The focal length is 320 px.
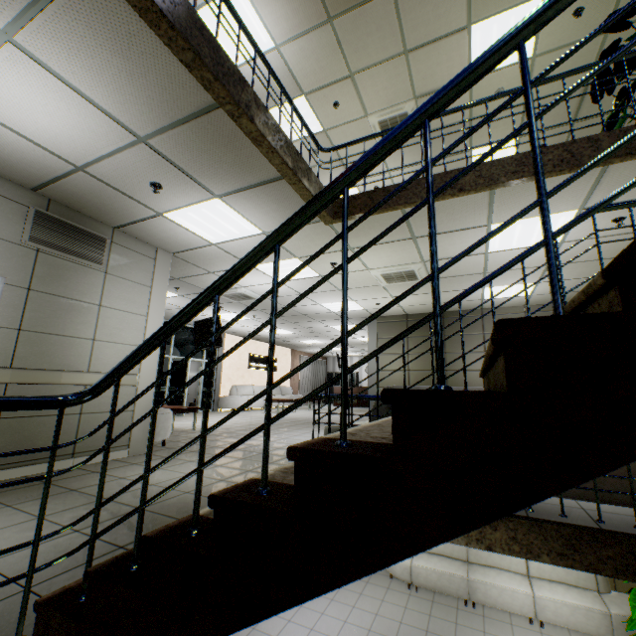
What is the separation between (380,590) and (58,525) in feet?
25.3

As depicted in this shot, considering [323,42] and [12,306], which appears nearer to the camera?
[12,306]

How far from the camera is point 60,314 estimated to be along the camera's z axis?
4.03 metres

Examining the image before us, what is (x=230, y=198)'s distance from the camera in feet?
12.8

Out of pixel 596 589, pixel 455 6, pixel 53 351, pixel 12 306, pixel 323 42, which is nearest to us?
pixel 12 306

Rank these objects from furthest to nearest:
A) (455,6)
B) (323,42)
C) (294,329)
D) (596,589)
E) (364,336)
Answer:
(364,336)
(294,329)
(596,589)
(323,42)
(455,6)

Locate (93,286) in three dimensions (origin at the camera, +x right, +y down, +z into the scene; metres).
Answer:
(-3.11, -0.43, 4.42)

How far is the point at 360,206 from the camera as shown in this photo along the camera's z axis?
4027 mm

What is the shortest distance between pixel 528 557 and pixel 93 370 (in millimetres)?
5259

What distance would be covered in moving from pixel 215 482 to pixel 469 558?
730 cm

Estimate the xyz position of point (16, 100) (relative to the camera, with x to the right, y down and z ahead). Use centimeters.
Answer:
(-248, -178, 261)

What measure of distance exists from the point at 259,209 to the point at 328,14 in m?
3.62

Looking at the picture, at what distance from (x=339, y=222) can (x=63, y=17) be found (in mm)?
2974

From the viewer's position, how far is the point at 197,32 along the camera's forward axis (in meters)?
2.13

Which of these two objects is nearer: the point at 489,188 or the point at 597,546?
the point at 597,546

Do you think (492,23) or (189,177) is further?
(492,23)

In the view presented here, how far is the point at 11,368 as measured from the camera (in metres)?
3.53

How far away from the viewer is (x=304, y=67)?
5.84m

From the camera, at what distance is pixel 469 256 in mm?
5406

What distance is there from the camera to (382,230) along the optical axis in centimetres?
457

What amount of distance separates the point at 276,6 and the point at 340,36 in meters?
1.09

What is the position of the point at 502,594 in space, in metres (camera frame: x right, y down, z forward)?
(3.86, 5.80, 6.66)

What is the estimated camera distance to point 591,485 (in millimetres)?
2824
